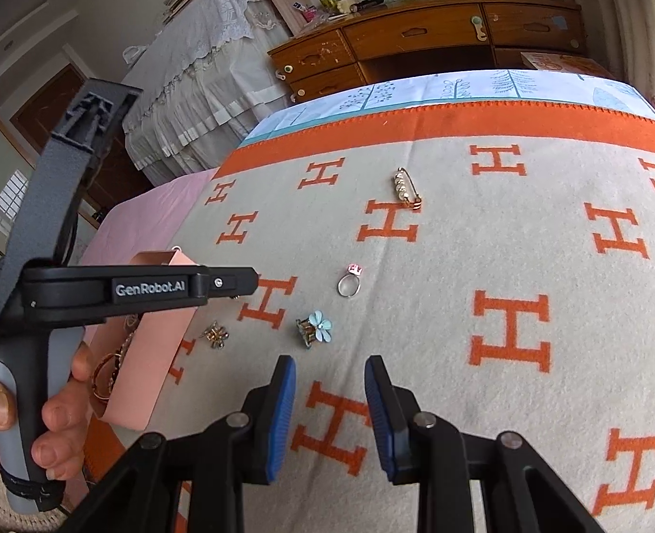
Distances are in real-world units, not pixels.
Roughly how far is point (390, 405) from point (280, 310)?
141 mm

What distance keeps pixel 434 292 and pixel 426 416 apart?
10.2 cm

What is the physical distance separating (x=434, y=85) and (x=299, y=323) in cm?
36.0

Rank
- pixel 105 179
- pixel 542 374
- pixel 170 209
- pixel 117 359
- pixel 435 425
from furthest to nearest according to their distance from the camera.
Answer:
pixel 105 179, pixel 170 209, pixel 117 359, pixel 542 374, pixel 435 425

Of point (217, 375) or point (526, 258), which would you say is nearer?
point (526, 258)

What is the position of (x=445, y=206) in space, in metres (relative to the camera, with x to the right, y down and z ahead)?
(0.086, -0.045, 0.200)

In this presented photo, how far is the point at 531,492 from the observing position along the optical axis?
0.04 meters

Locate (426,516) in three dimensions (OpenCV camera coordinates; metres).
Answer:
(0.021, 0.051, 0.042)

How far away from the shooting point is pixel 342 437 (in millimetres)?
139

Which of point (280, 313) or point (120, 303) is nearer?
point (120, 303)

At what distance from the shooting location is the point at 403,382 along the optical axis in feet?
0.47

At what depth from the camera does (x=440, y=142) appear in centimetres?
24.6

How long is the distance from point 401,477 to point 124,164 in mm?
3506

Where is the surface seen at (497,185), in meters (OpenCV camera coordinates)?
(0.127, -0.063, 0.189)

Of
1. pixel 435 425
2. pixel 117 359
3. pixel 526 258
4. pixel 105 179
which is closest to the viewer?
pixel 435 425

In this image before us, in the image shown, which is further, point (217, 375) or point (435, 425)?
point (217, 375)

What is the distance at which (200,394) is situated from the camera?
0.655 feet

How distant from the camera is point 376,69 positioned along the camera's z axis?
97.3cm

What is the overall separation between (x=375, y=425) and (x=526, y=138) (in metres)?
0.26

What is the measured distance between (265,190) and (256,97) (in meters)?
1.05

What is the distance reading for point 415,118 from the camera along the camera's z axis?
290mm

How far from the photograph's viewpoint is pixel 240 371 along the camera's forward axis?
196 mm

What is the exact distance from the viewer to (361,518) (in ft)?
0.35
